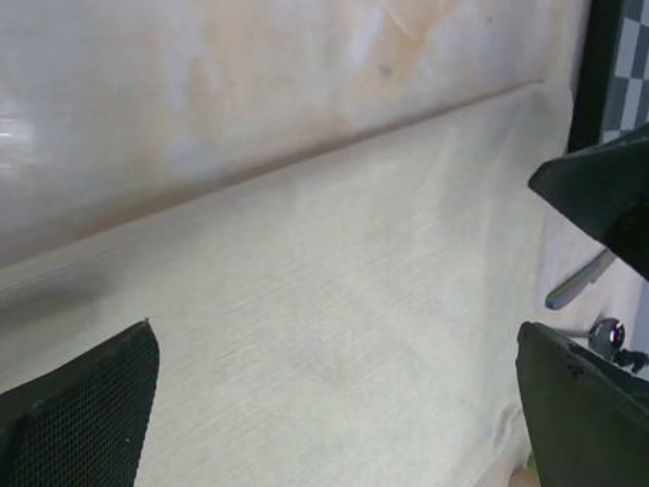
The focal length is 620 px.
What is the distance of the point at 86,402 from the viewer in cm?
10.5

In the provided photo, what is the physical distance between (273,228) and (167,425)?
0.071 m

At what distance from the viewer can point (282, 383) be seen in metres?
0.229

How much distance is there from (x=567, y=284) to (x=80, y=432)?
440 mm

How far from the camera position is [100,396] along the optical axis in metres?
0.111

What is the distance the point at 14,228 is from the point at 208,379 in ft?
0.266

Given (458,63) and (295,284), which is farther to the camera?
(458,63)

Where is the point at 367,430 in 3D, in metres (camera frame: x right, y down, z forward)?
(0.020, 0.088, 0.285)

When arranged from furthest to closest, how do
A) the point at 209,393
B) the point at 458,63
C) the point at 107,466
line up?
the point at 458,63 → the point at 209,393 → the point at 107,466

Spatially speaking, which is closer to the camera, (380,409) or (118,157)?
(118,157)

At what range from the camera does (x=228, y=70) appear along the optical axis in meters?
0.179

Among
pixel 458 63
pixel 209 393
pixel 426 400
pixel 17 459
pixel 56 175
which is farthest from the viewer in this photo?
pixel 426 400

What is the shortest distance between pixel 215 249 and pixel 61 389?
0.303 ft

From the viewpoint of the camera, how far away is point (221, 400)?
0.672ft

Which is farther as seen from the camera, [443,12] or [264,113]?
[443,12]

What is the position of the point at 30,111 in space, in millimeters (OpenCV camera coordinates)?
(-66, -29, 139)

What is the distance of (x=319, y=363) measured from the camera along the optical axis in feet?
0.799

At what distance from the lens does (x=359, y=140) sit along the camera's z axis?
0.768 ft

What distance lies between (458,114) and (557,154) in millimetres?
146

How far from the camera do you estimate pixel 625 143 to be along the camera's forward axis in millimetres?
268

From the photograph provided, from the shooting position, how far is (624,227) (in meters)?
0.298

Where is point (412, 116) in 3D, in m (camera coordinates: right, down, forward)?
(0.037, -0.053, 0.259)

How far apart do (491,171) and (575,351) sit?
22.1 centimetres
